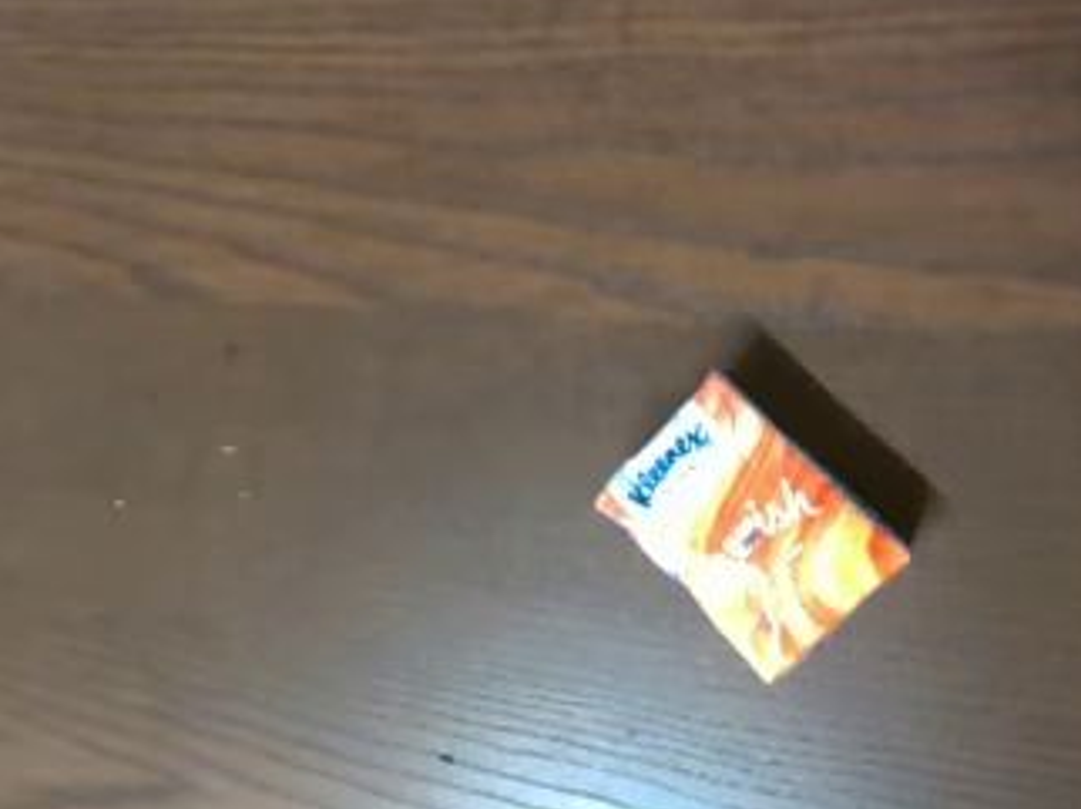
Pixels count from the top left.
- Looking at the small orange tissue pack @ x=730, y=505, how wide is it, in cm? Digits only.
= 4.7
